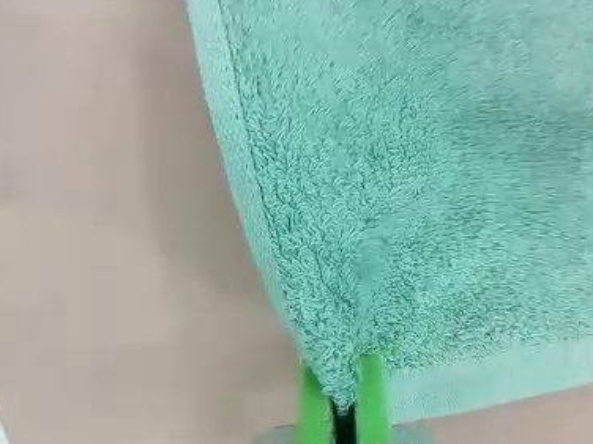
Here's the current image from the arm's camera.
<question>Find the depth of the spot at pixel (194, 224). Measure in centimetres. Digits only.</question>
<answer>17.9</answer>
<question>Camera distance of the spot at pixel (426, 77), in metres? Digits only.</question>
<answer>0.143</answer>
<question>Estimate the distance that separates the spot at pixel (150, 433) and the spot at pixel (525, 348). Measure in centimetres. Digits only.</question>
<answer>14.1</answer>
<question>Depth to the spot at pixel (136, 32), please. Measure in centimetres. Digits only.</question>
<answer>16.0</answer>
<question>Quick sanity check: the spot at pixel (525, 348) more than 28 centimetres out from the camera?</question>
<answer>No.</answer>
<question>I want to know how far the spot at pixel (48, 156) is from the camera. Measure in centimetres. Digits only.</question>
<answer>17.4</answer>
